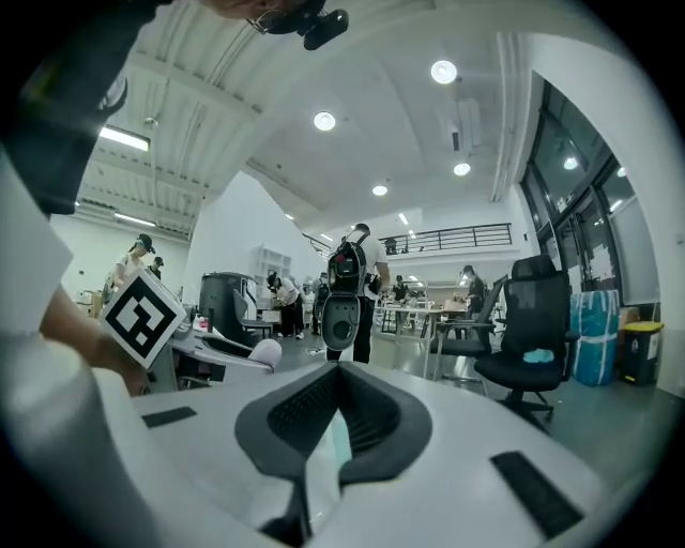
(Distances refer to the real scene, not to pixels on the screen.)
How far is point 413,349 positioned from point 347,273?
2.160 meters

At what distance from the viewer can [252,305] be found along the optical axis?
2.173 metres

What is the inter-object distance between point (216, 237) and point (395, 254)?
5376 millimetres

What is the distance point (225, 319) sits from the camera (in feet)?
5.867

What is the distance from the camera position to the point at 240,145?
4.025ft

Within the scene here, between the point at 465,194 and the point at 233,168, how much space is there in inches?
259.85

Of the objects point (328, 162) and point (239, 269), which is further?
point (328, 162)

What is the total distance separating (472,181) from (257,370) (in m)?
6.677

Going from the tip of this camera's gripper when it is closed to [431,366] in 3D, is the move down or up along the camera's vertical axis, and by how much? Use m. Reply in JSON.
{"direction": "down", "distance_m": 1.045}

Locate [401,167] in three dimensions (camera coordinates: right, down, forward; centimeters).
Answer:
(185.8, -356.6, 434.9)

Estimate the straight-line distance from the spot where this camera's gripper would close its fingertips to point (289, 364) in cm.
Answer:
203.0

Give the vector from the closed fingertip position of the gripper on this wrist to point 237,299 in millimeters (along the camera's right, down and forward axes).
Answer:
(-1270, 180, 1624)

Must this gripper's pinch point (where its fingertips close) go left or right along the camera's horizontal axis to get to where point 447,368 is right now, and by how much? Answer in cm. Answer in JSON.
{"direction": "right", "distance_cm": 130.8}

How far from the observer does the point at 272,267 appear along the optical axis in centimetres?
333.0

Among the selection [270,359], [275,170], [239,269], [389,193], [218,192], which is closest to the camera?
[270,359]

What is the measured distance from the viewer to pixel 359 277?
1.267 meters

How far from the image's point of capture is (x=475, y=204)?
435.8 centimetres

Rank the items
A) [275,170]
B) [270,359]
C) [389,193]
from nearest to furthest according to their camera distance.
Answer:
[270,359], [275,170], [389,193]

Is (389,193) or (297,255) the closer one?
(297,255)

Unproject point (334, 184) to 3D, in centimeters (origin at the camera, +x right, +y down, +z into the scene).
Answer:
(-32.0, -345.7, 534.8)

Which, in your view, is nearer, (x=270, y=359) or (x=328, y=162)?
(x=270, y=359)

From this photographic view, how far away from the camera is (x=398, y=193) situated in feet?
17.661

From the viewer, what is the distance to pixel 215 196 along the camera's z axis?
6.915ft

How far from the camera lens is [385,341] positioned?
1772 millimetres

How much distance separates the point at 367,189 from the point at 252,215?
4.333 meters

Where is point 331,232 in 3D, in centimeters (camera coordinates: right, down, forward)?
(-61.2, -238.9, 798.6)

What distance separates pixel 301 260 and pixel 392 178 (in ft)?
13.476
